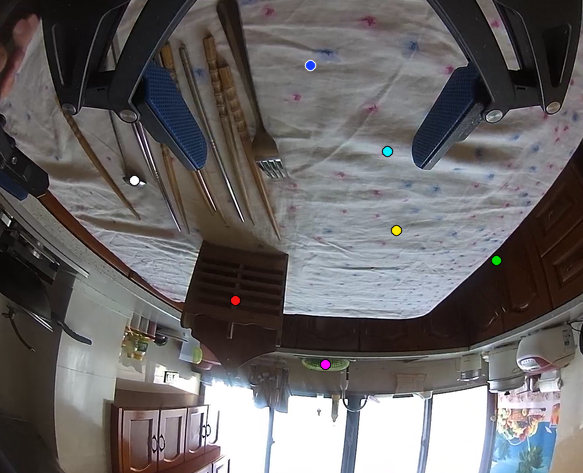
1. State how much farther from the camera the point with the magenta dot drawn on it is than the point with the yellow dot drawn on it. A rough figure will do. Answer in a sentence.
How much farther the point with the magenta dot drawn on it is than the point with the yellow dot drawn on it from the camera: 1026 mm.
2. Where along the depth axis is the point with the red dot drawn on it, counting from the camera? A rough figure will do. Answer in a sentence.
The z-distance from the camera to the point with the red dot drawn on it is 339 mm.
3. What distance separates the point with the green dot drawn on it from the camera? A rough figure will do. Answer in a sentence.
The distance from the camera to the point with the green dot drawn on it comes out to 974 mm.
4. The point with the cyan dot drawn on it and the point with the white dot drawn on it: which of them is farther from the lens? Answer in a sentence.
Of the point with the cyan dot drawn on it and the point with the white dot drawn on it, the more distant from the viewpoint is the point with the white dot drawn on it.
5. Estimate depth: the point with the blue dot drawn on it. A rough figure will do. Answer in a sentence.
Relative to the camera, the point with the blue dot drawn on it sits at a depth of 141 mm.
